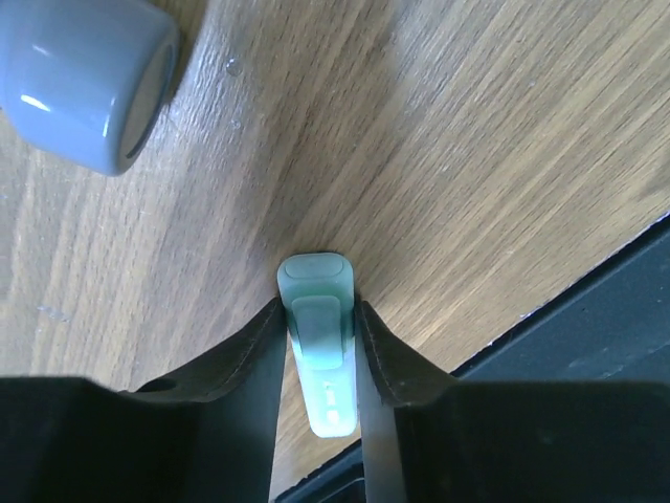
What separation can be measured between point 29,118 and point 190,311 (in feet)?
0.311

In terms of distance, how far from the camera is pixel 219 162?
0.357 ft

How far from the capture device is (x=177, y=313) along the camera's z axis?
15.1cm

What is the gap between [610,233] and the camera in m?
0.136

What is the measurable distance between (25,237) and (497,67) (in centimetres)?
13.9

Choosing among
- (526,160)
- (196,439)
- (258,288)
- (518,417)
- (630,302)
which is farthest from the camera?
(630,302)

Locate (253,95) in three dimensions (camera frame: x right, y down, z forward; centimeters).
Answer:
(-2.0, -3.8, 9.7)

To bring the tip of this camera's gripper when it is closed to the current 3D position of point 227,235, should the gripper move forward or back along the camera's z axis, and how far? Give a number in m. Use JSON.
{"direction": "back", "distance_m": 0.023}

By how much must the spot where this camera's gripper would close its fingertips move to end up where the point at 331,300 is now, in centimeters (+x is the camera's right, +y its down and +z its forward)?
(0.4, -0.5, -2.1)

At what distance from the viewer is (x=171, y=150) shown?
0.345ft

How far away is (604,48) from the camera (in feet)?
0.310

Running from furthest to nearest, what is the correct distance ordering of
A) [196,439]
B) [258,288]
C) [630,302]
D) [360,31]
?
1. [630,302]
2. [258,288]
3. [360,31]
4. [196,439]

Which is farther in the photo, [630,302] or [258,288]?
[630,302]

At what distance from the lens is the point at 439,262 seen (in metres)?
0.140

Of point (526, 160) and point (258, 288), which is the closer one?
point (526, 160)

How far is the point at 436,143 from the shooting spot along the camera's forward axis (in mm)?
109

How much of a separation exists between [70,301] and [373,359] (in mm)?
114

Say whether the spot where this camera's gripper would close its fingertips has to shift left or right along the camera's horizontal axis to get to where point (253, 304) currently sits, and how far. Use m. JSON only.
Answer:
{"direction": "left", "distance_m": 0.024}

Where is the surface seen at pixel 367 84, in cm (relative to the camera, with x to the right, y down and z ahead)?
(0.7, -4.1, 9.7)

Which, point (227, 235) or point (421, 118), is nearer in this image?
point (421, 118)

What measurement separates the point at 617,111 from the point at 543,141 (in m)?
0.019

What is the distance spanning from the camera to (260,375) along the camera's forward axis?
0.302 ft

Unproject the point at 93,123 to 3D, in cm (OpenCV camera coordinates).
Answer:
(-4.0, -2.2, 6.6)

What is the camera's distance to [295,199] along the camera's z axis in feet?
0.389

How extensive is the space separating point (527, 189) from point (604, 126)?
2.5cm

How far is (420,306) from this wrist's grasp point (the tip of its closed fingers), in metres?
0.039

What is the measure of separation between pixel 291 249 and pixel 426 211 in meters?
0.044
